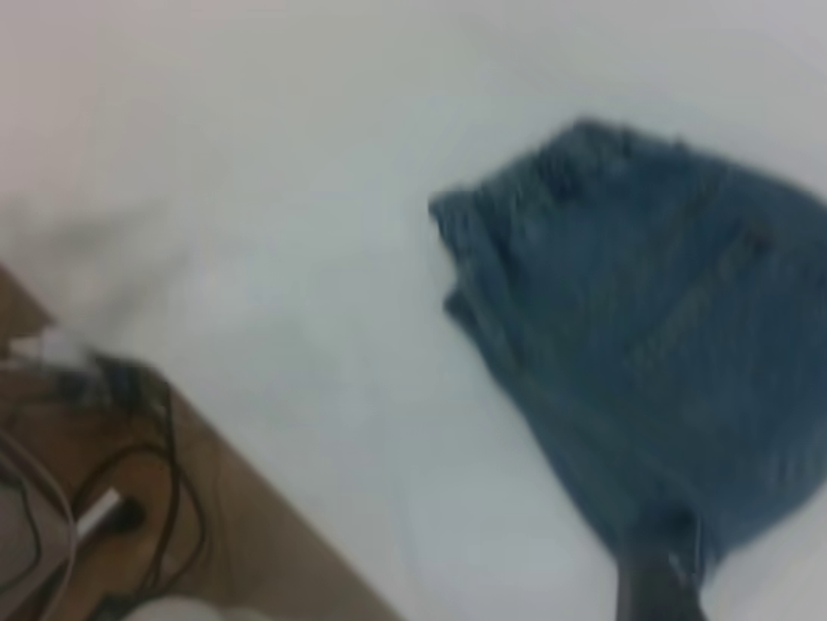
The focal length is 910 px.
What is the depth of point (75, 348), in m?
0.605
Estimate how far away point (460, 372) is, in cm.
57.1
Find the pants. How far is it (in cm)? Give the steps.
Location: (702, 330)
Opposite edges: (563, 130), (822, 481)
Span in pixels = sqrt((822 - 563)^2 + (481 - 130)^2) = 436 px
Real span ≈ 27.2 cm
Distance from the camera = focal length * real span / span in pixels = 910 * 27.2 / 436 = 56.8 cm
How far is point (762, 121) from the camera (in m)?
0.594
